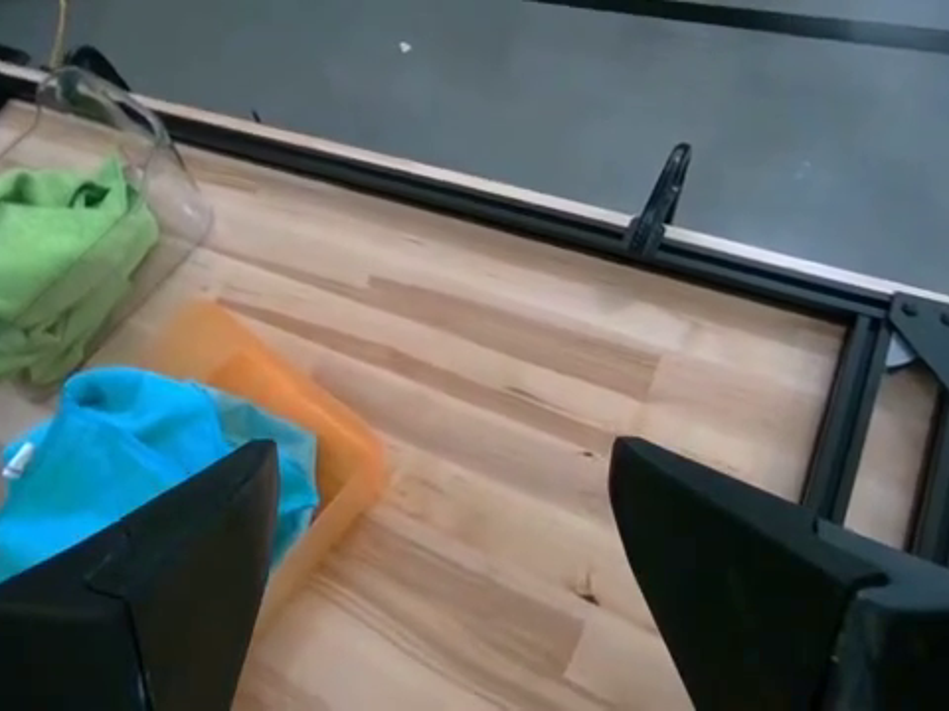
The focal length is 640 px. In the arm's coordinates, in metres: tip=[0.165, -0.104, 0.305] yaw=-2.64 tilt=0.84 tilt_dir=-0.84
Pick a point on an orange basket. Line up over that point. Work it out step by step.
Orange basket: at (206, 348)
Going straight down, the gripper lands at: (535, 610)
Offset right in the image ~ -0.244 m
Offset up in the image ~ 0.204 m
Image right, in the arm's axes = (cos(yaw), sin(yaw)) = (cos(-2.64), sin(-2.64)) = (-0.877, -0.481)
Image up, in the arm's axes = (-sin(yaw), cos(yaw)) = (0.481, -0.877)
Move = offset right * image right + offset up * image up = -0.244 * (-0.877, -0.481) + 0.204 * (0.481, -0.877) = (0.312, -0.062) m
Target = tip + move = (0.165, -0.104) + (0.312, -0.062) = (0.477, -0.166) m
Length of the move = sqrt(0.312**2 + (-0.062)**2) = 0.318 m
Lined up before the move (within 0.02 m)? 0.318 >= 0.02, so no
